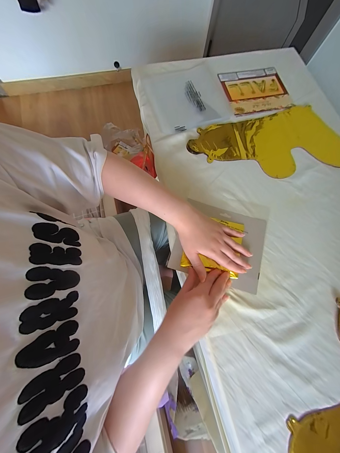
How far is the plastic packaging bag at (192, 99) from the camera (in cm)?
47.0
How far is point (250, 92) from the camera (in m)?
0.48
